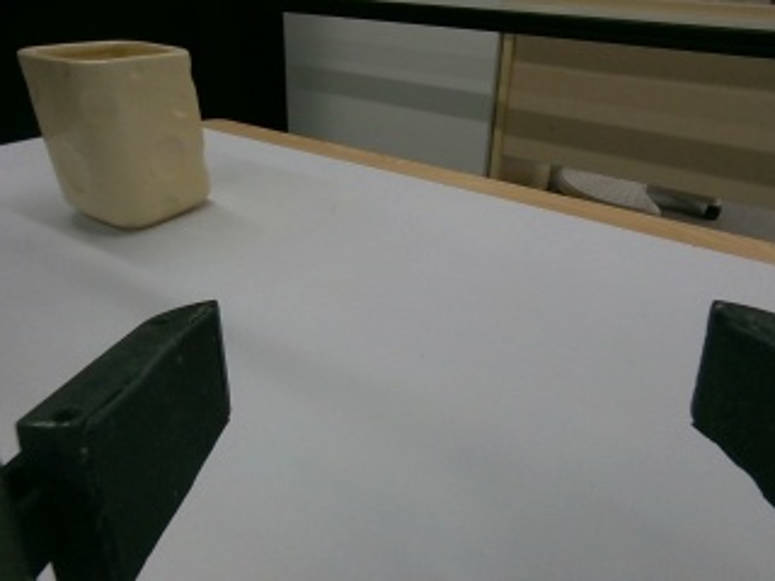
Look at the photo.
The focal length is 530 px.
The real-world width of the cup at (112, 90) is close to 4 inches.
